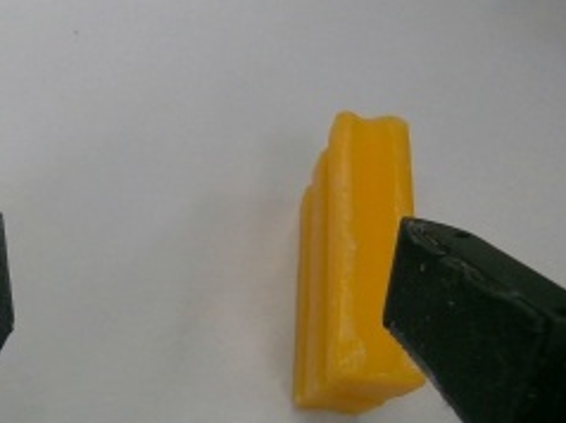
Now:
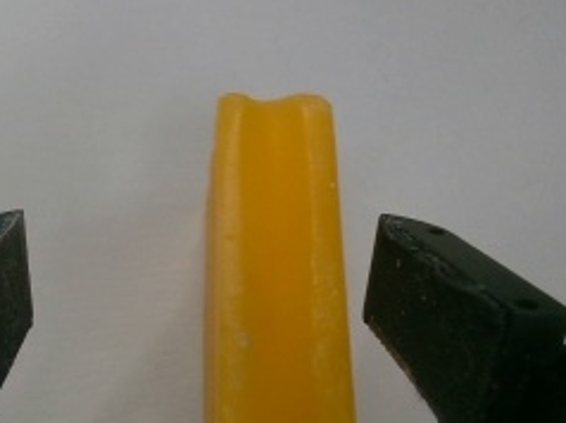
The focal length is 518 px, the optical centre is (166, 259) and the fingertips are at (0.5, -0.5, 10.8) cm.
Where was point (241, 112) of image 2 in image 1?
[350, 128]
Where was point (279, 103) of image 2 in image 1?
[376, 122]
